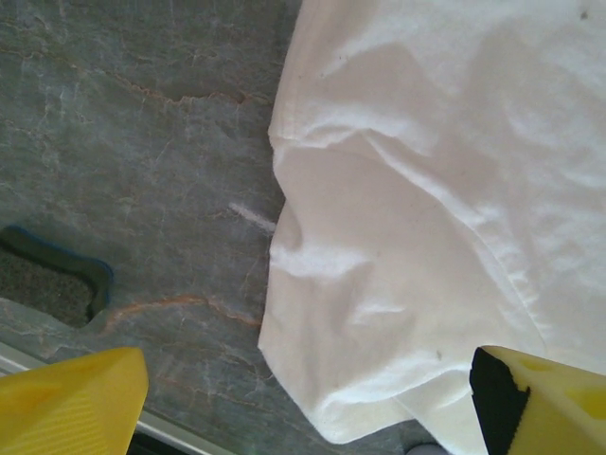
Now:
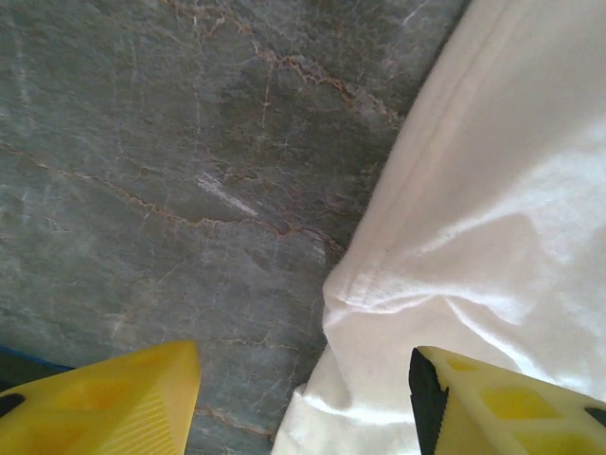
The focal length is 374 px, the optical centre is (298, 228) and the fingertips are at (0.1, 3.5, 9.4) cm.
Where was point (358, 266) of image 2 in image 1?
[284, 97]
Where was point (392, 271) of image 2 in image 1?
[307, 95]
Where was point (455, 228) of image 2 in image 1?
[344, 51]
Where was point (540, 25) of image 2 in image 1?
out of view
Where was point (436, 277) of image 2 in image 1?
[342, 100]
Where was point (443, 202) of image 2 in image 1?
[332, 31]
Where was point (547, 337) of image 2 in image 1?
[459, 170]
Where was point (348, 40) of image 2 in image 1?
out of view
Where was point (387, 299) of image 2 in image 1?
[312, 126]
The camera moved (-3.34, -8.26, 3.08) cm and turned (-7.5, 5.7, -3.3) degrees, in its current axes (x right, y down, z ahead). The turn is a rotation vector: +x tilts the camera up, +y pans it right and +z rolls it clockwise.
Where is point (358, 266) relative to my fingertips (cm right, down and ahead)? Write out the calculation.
Match in image 1: (284, 97)
Lens distortion: small
With the camera's turn undone = (284, 97) rotated by (7.5, -5.7, 3.3) degrees = (254, 36)
Disparity in y = 36 - 266 = -230 px
Pixels from centre = 36 - 228 = -192 px
Depth = (focal length × move down - pixels from centre × move ahead) / disparity = (374 × (-8.26) - (-192) × 3.08) / (-230) = (-3089.24 - (-591.36)) / (-230) = -2497.88 / (-230) = 10.9 cm
Right of the camera = (x - centre x) × depth / focal length = (358 - 298) × 10.9 / 374 = 1.7 cm
Down from the camera = (y - centre y) × depth / focal length = (266 - 228) × 10.9 / 374 = 1.1 cm
Offset = (right, down, depth) - fingertips = (1.7, 1.1, 10.9) - (0.1, 3.5, 9.4) = (1.6, -2.4, 1.5) cm
Would closing now pinch that exact spot? no
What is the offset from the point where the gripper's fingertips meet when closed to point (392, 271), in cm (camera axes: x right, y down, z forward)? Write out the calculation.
Match in image 1: (307, 95)
Lens distortion: small
With the camera's turn undone = (307, 95) rotated by (7.5, -5.7, 3.3) degrees = (279, 36)
Disparity in y = 36 - 271 = -235 px
Pixels from centre = 36 - 228 = -192 px
Depth = (focal length × move down - pixels from centre × move ahead) / disparity = (374 × (-8.26) - (-192) × 3.08) / (-235) = (-3089.24 - (-591.36)) / (-235) = -2497.88 / (-235) = 10.6 cm
Right of the camera = (x - centre x) × depth / focal length = (392 - 298) × 10.6 / 374 = 2.7 cm
Down from the camera = (y - centre y) × depth / focal length = (271 - 228) × 10.6 / 374 = 1.2 cm
Offset = (right, down, depth) - fingertips = (2.7, 1.2, 10.6) - (0.1, 3.5, 9.4) = (2.6, -2.3, 1.2) cm
Would closing now pinch that exact spot? no
